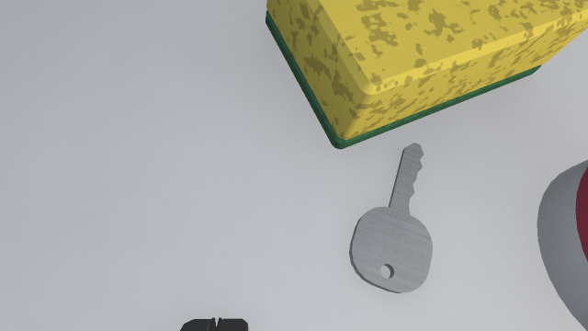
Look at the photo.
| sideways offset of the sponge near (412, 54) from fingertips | right 50 millimetres |
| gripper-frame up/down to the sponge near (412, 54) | up 65 millimetres |
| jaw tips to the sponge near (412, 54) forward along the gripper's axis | 24 millimetres |
